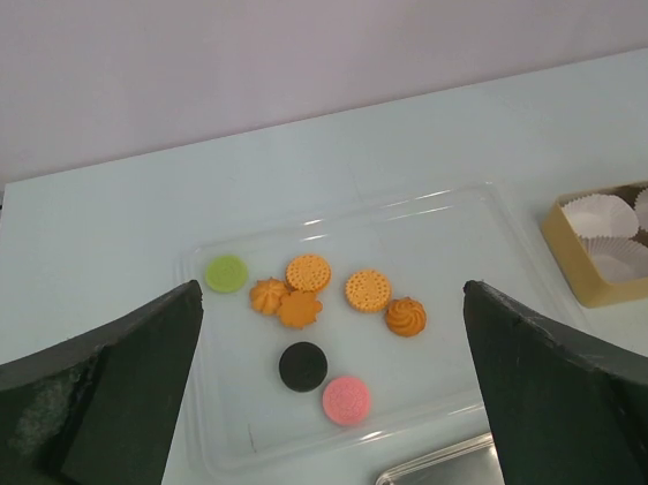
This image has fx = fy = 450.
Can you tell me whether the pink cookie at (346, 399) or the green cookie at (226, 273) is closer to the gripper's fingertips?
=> the pink cookie
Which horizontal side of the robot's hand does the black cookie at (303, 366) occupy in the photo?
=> left
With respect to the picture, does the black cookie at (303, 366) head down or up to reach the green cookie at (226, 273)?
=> up
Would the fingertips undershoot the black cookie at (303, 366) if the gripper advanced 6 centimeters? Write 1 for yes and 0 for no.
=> 1
